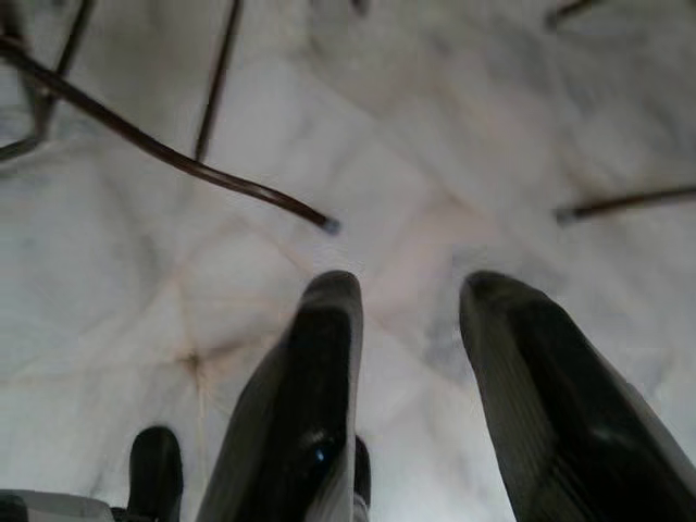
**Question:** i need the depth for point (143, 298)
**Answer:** About 69.7 cm.

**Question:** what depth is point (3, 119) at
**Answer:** About 85.8 cm.

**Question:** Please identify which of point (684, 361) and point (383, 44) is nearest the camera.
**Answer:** Point (684, 361).

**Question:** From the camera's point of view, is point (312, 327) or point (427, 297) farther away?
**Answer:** Point (427, 297).

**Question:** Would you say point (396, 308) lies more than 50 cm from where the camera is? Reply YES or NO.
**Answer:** YES.

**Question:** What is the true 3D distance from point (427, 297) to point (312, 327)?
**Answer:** About 63.2 cm.

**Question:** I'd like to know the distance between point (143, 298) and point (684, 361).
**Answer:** About 83.7 cm.

